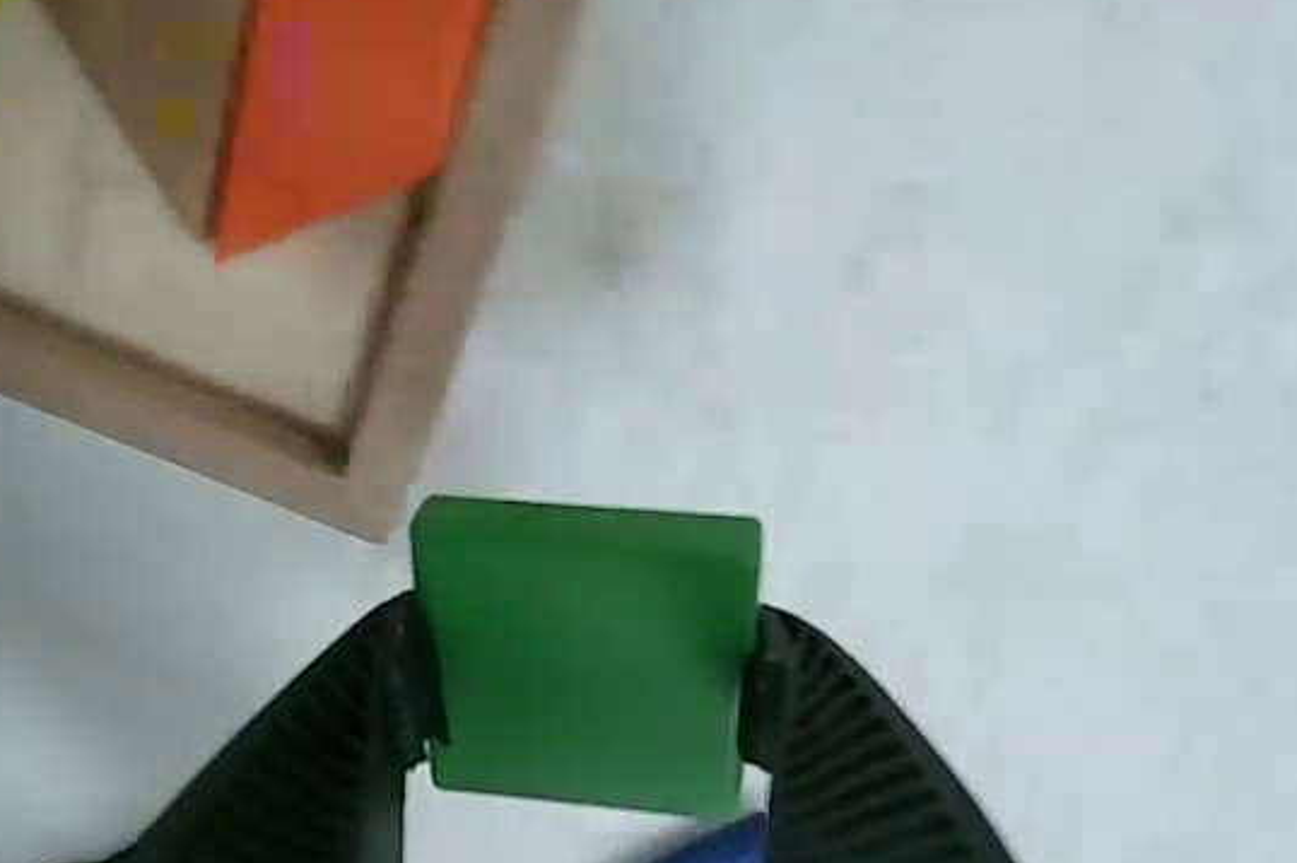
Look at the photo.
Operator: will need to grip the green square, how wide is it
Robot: 36 mm
